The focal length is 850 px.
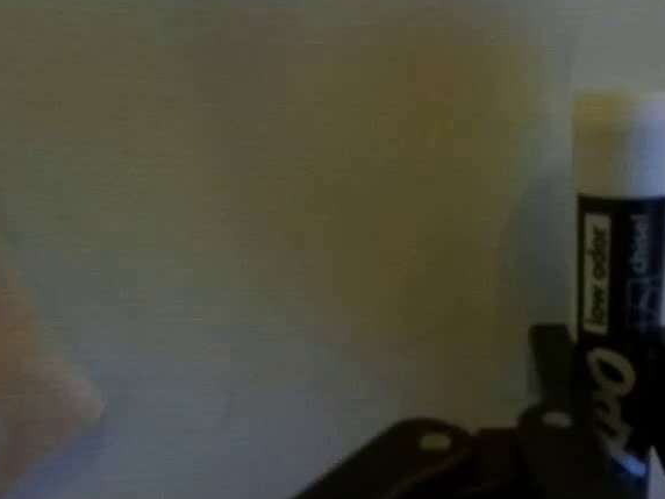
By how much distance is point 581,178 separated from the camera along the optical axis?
147 mm

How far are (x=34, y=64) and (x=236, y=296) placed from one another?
2.40 inches

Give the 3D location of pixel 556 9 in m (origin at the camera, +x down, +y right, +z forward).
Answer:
(-0.048, 0.044, 0.165)

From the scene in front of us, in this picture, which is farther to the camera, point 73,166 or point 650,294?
point 73,166

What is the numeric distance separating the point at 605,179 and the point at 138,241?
0.322 feet

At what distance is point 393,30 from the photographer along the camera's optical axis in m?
0.171

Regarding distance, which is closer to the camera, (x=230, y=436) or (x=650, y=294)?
(x=650, y=294)

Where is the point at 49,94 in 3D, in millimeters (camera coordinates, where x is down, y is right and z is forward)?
(-31, -56, 183)

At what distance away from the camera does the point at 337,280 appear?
0.602 ft

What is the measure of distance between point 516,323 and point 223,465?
0.073 m

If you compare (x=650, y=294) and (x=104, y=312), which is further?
(x=104, y=312)

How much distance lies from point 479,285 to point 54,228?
90mm

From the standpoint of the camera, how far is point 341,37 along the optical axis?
0.566 ft

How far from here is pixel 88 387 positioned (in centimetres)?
19.6

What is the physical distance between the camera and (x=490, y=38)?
0.168 meters

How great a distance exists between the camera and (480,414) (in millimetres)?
186

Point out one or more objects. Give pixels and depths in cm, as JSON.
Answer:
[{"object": "marker", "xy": [621, 249], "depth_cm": 14.4}]

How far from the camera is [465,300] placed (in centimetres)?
18.1
